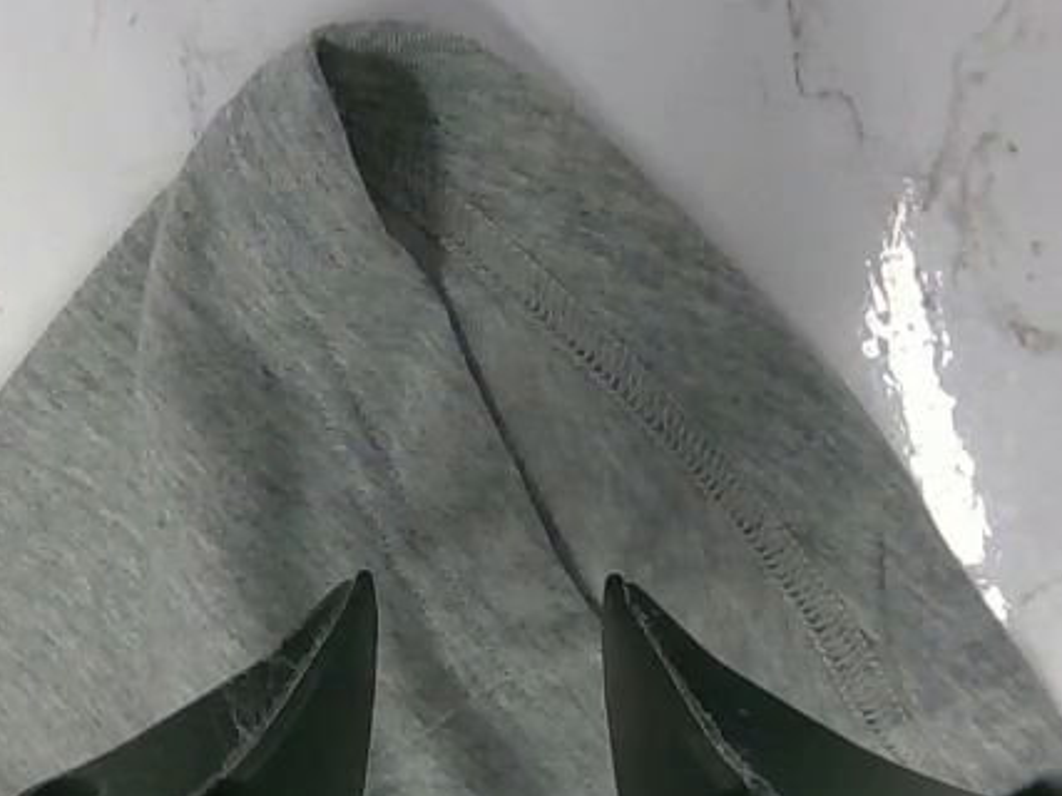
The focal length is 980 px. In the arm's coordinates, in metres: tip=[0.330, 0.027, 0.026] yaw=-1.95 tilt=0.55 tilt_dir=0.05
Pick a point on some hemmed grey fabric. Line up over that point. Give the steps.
Hemmed grey fabric: at (210, 498)
Where the gripper would land: (500, 583)
Error right in the picture ~ -0.046 m
Error up in the picture ~ 0.013 m
Picture right, in the arm's axes = (cos(yaw), sin(yaw)) = (cos(-1.95), sin(-1.95)) = (-0.370, -0.929)
Picture up, in the arm's axes = (-sin(yaw), cos(yaw)) = (0.929, -0.370)
Move = error right * picture right + error up * picture up = -0.046 * (-0.370, -0.929) + 0.013 * (0.929, -0.370) = (0.029, 0.038) m
New position = tip + move = (0.330, 0.027) + (0.029, 0.038) = (0.359, 0.065) m
Length of the move = sqrt(0.029**2 + 0.038**2) = 0.048 m
Lined up already (within 0.02 m)? 0.048 >= 0.02, so no
